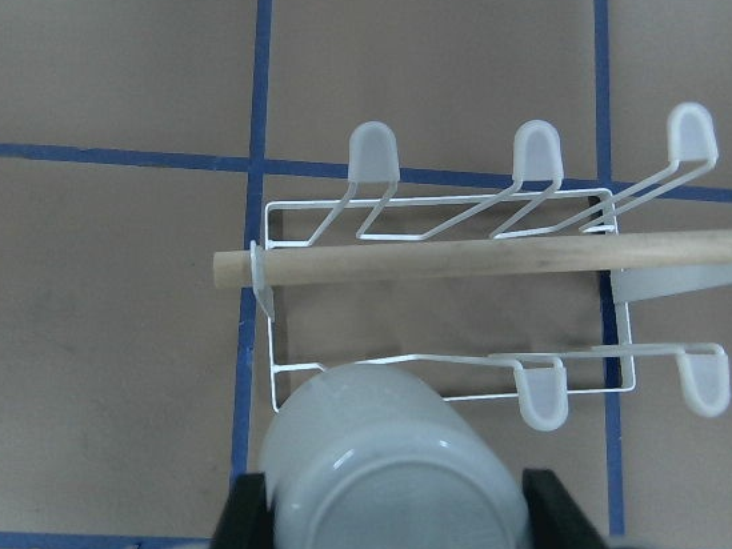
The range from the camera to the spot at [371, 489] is 12.8 centimeters.
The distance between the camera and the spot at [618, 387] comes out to 40.2 centimeters.
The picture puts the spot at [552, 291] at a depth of 40.7 centimeters.
